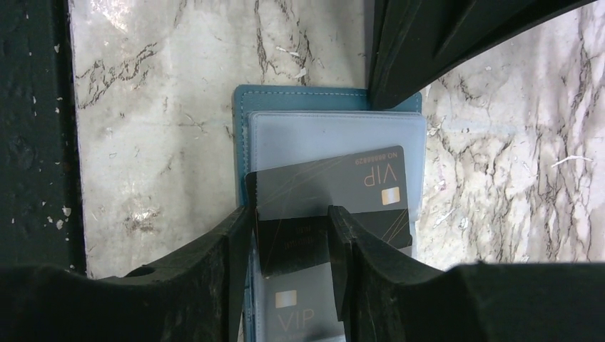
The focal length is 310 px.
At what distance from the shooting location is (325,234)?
15.8cm

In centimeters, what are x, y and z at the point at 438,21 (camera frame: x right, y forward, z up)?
(5.2, 11.9, 5.9)

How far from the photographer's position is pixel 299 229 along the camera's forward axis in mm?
154

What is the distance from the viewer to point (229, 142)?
0.151m

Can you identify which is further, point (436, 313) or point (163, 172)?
point (163, 172)

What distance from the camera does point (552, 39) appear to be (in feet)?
0.661

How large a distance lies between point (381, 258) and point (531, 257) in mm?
212

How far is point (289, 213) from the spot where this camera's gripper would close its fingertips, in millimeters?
3

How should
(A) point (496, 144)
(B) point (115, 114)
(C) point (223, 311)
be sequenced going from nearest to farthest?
(C) point (223, 311) < (B) point (115, 114) < (A) point (496, 144)

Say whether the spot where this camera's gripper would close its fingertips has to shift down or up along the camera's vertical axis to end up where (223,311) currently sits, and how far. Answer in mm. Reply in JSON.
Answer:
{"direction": "down", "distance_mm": 22}

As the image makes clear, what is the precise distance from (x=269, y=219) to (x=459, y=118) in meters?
0.132

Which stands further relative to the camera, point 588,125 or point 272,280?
point 588,125

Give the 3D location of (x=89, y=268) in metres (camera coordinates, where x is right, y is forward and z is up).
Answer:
(-0.099, 0.140, -0.044)

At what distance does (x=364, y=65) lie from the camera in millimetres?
165

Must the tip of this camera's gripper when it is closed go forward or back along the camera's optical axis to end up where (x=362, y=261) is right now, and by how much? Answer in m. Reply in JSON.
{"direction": "back", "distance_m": 0.068}

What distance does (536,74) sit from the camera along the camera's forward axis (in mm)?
202

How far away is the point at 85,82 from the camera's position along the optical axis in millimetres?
129

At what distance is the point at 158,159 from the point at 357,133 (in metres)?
0.097

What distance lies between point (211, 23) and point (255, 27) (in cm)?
2.0

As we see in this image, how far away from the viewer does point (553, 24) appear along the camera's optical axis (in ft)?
0.656

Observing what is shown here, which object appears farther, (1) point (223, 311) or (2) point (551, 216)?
(2) point (551, 216)

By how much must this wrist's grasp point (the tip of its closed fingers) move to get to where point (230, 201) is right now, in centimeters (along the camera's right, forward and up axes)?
(-3.0, 0.6, 0.4)

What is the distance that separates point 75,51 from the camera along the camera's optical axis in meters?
0.127

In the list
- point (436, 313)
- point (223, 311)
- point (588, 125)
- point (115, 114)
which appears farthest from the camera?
point (588, 125)

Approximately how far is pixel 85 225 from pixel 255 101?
0.095 m

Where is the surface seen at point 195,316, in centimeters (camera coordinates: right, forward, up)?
(-2.4, 6.7, -3.2)
